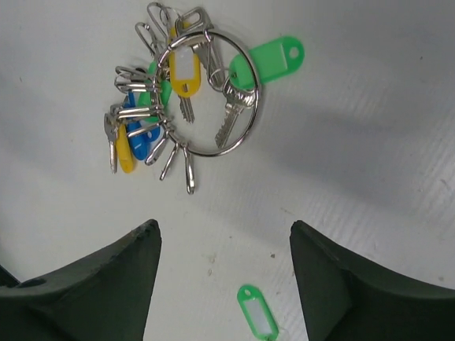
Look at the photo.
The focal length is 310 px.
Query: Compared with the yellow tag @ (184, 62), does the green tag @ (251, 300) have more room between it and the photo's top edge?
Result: yes
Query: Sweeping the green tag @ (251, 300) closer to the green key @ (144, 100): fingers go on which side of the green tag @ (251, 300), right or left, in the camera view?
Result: right
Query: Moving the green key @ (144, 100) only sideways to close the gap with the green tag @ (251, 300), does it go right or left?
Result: right
